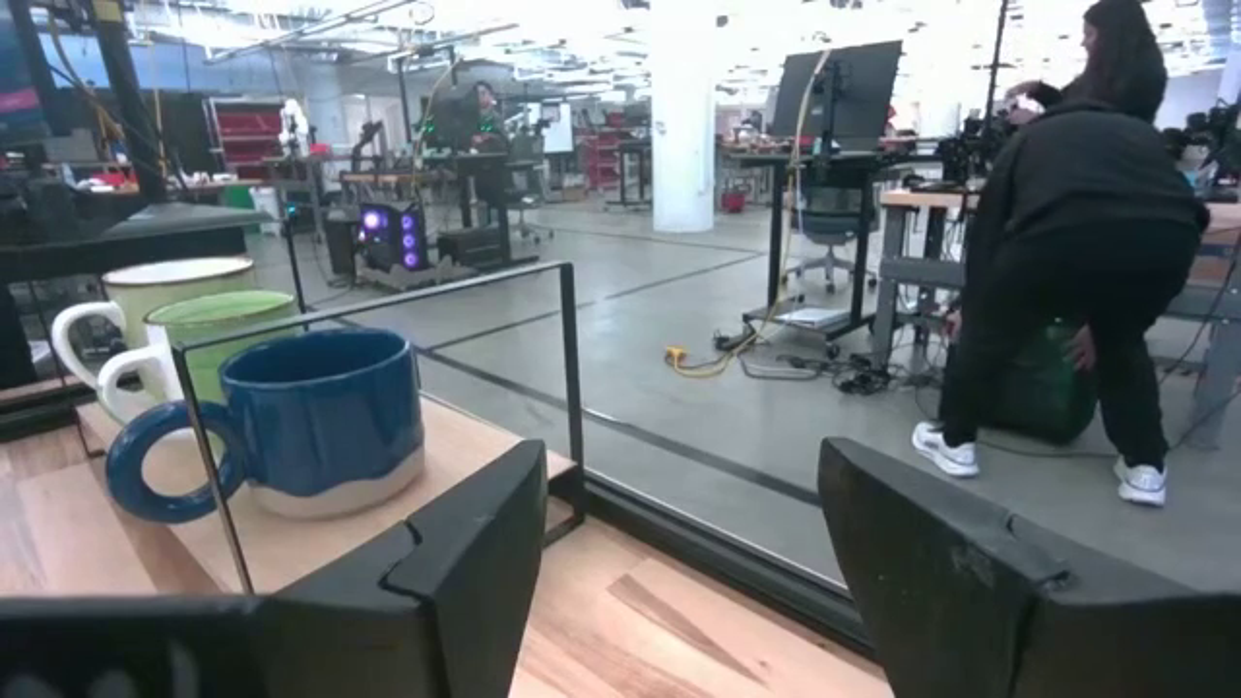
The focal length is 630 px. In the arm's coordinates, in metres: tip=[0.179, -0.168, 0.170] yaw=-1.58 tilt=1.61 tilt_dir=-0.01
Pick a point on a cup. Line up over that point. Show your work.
Cup: pixel (218, 313)
Where the gripper would land: below the image
Offset right in the image ≈ -0.275 m
Offset up in the image ≈ 0.299 m
Image right, in the arm's axes = (cos(yaw), sin(yaw)) = (cos(-1.58), sin(-1.58)) = (-0.009, -1.000)
Image up, in the arm's axes = (-sin(yaw), cos(yaw)) = (1.000, -0.009)
Move = offset right × image right + offset up × image up = -0.275 × (-0.009, -1.000) + 0.299 × (1.000, -0.009) = (0.301, 0.272) m
Target = tip + move = (0.179, -0.168) + (0.301, 0.272) = (0.480, 0.104) m
Distance to move = √(0.301² + 0.272²) = 0.406 m
Lined up before the move (within 0.02 m)? 0.406 ≥ 0.02, so no
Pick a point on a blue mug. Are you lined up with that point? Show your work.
Blue mug: pixel (317, 425)
Where the gripper would land: below the image
Offset right in the image ≈ -0.174 m
Offset up in the image ≈ 0.212 m
Image right, in the arm's axes = (cos(yaw), sin(yaw)) = (cos(-1.58), sin(-1.58)) = (-0.009, -1.000)
Image up, in the arm's axes = (-sin(yaw), cos(yaw)) = (1.000, -0.009)
Move = offset right × image right + offset up × image up = -0.174 × (-0.009, -1.000) + 0.212 × (1.000, -0.009) = (0.214, 0.172) m
Target = tip + move = (0.179, -0.168) + (0.214, 0.172) = (0.393, 0.004) m
Distance to move = √(0.214² + 0.172²) = 0.275 m
Lined up (within 0.02 m)? 0.275 ≥ 0.02, so no
